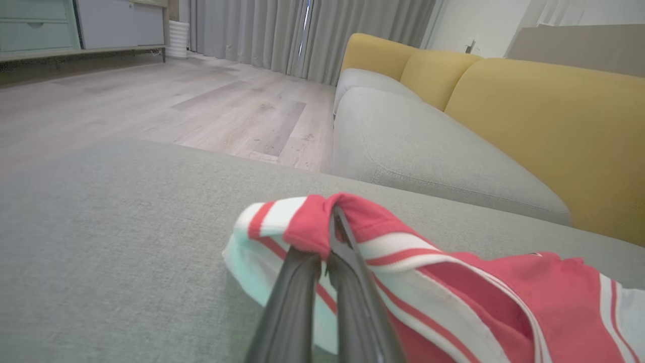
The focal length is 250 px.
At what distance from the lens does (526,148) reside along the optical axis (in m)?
0.812

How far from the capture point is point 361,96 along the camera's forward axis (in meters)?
1.141

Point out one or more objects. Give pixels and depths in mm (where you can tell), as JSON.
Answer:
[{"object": "low cabinet", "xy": [35, 25]}, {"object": "red garment", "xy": [483, 297]}, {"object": "grey sofa cushion", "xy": [125, 227], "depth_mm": 195}, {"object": "pale wood floor", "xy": [176, 110], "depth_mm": 1408}]

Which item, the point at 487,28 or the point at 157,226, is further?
the point at 487,28

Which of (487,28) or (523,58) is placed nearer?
(523,58)

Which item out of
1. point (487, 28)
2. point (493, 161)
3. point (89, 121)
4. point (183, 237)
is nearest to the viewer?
point (183, 237)

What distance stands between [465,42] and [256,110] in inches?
70.41

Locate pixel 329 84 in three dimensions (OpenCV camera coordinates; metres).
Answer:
(0.103, -1.476, 3.387)

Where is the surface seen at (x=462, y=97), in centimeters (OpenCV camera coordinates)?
(74.5, -50.6, 129.3)

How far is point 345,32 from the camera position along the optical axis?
3.060m

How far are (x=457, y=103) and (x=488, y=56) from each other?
685 mm

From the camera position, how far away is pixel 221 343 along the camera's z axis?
0.453ft

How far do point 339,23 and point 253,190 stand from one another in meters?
3.462

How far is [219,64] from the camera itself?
2.830 meters

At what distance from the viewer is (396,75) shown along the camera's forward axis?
2441 millimetres

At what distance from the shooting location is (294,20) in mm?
3030

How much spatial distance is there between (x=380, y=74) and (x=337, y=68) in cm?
124.2

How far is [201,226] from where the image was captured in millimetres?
210
